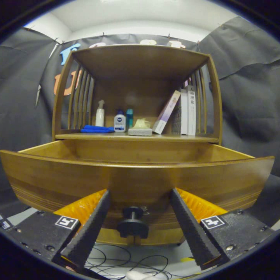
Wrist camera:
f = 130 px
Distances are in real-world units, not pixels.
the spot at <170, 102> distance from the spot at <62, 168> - 19.6 inches
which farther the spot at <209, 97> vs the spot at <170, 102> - the spot at <209, 97>
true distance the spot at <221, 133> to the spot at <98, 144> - 16.2 inches
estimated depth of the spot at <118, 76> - 24.4 inches
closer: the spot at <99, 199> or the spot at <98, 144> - the spot at <99, 199>
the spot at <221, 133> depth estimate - 13.4 inches
